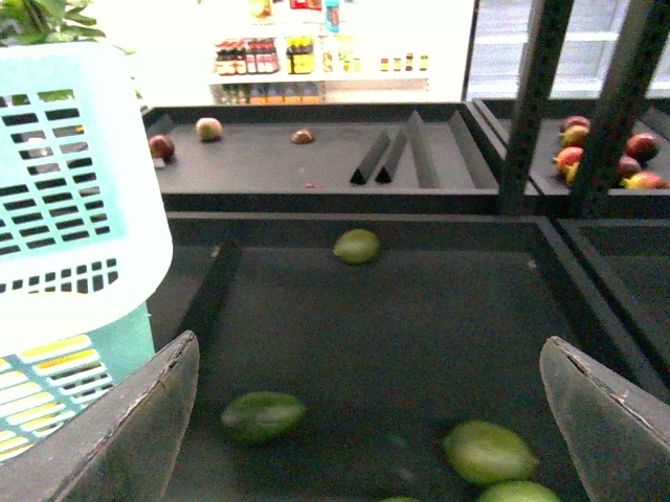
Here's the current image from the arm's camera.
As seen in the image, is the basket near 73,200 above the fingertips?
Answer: Yes
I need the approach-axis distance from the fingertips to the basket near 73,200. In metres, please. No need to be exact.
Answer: Approximately 0.28 m
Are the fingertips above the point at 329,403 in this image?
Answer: Yes
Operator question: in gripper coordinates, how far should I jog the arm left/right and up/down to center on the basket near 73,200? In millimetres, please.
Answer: 248 mm to the left / 75 mm down
